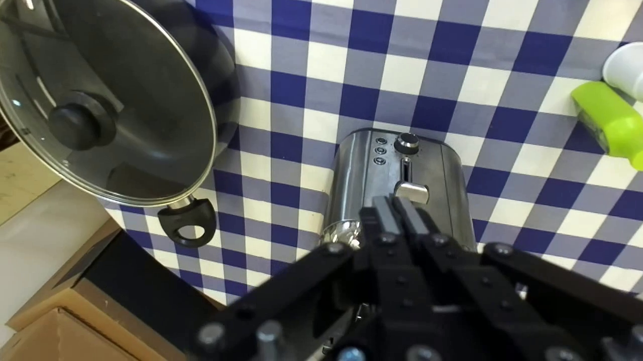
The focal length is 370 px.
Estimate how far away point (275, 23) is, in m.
0.411
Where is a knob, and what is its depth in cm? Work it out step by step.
Location: (406, 143)
Edge pixels: (394, 143), (418, 143)
Apparent span = 418 − 394 = 24 px
Real span ≈ 2.6 cm
Depth = focal length × real span ÷ apparent span = 370 × 2.6 ÷ 24 = 40.1 cm
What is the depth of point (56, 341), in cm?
78.0
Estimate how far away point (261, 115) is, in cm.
47.6
